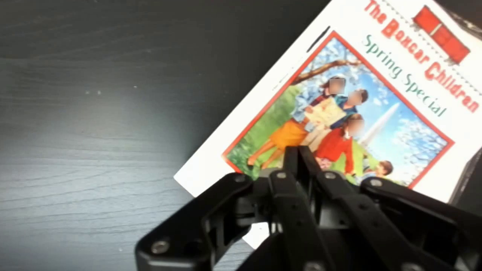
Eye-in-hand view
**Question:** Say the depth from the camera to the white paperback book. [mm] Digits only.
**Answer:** 184

